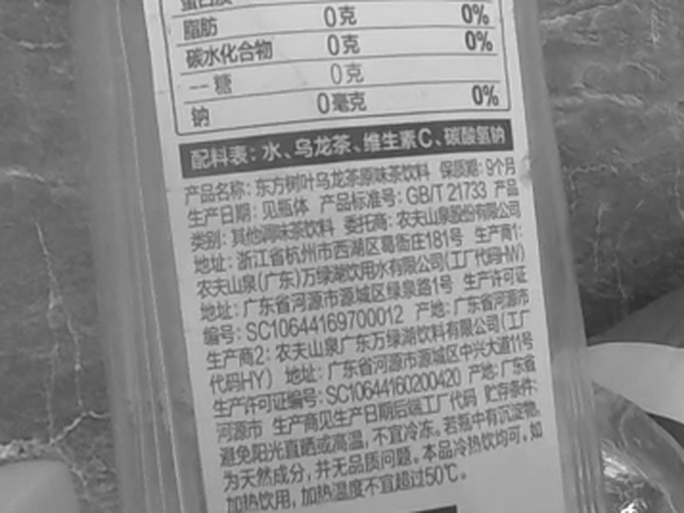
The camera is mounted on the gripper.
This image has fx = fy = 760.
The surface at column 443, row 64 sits 82 mm from the camera.
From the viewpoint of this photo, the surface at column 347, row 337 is 79 mm away.
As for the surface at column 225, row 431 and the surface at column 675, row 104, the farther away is the surface at column 675, row 104.
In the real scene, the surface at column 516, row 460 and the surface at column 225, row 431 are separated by 31 mm, point to point.
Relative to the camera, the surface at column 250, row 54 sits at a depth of 79 mm.
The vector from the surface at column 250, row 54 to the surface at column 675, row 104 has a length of 117 mm.
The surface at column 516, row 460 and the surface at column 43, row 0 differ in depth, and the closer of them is the surface at column 516, row 460.
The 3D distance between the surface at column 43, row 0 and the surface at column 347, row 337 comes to 94 mm.
